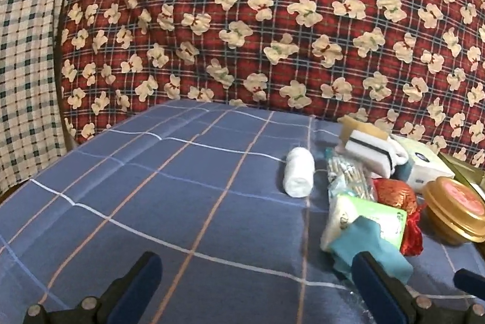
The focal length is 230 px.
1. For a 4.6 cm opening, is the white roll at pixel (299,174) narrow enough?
yep
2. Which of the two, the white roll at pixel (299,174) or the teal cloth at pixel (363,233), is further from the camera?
the white roll
